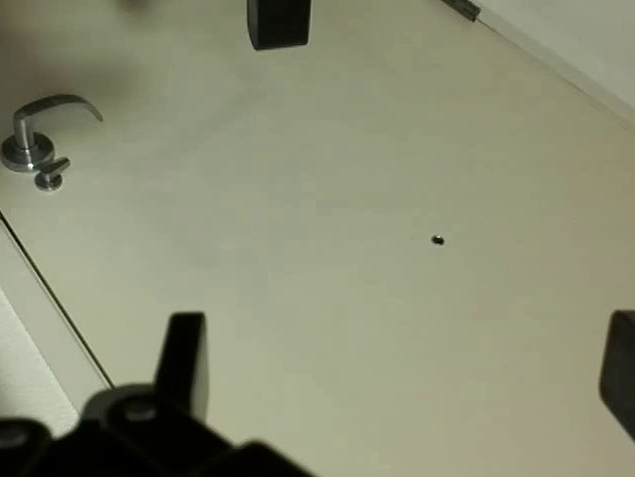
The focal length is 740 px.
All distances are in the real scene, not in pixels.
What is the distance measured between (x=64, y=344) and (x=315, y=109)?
557 mm

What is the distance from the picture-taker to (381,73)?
1253 millimetres

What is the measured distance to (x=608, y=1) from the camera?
1241 millimetres

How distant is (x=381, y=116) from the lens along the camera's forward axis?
1.170m

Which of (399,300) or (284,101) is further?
(284,101)

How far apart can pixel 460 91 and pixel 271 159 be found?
15.07 inches

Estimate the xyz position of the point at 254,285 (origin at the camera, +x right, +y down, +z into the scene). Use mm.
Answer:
(-78, 58, 896)

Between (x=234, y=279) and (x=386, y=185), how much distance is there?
0.945 ft

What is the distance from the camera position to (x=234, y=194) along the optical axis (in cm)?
99.9

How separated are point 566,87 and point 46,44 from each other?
2.874 ft

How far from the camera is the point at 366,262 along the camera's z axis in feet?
3.127

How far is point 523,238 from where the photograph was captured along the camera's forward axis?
3.383 ft

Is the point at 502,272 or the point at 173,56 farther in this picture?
the point at 173,56

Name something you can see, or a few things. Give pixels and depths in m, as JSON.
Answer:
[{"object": "beige door", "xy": [328, 235], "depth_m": 0.976}, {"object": "lever handle", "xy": [26, 151], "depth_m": 0.959}]

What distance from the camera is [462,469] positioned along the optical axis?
30.63 inches

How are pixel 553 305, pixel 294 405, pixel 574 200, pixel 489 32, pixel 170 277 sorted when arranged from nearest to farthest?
1. pixel 294 405
2. pixel 170 277
3. pixel 553 305
4. pixel 574 200
5. pixel 489 32

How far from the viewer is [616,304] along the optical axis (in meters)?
0.978

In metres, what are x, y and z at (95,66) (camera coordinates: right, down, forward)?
(-0.347, -0.268, 1.140)
